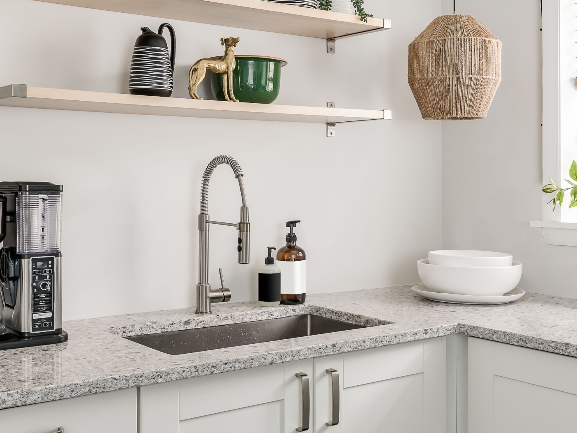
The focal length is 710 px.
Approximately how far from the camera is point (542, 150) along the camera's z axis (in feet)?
8.47

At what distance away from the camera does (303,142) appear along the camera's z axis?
8.35ft

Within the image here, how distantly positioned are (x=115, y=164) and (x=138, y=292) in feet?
1.32

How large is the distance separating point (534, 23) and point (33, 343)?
2.04m

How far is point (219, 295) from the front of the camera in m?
2.25

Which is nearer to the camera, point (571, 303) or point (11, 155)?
point (11, 155)

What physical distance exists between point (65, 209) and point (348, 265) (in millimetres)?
1093

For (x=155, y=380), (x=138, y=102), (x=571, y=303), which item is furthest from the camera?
(x=571, y=303)

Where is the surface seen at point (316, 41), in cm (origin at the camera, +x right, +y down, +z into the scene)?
(10, -64, 256)

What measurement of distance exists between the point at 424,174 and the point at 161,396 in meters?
1.69

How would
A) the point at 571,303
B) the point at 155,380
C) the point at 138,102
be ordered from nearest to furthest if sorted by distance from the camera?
1. the point at 155,380
2. the point at 138,102
3. the point at 571,303

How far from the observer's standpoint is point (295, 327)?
2356 mm

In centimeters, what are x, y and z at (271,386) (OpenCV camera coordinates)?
(-4, 41, 173)

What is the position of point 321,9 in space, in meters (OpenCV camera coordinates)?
(0.11, -0.69, 2.35)

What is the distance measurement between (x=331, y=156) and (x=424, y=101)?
15.5 inches

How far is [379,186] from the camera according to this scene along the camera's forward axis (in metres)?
2.77

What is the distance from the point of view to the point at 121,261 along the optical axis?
85.2 inches

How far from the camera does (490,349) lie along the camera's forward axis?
78.5 inches

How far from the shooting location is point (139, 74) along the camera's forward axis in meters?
1.95

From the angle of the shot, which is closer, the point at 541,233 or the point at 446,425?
the point at 446,425

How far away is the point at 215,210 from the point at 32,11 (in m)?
0.82

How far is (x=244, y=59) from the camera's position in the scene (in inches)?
84.2

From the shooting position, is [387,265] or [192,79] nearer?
[192,79]
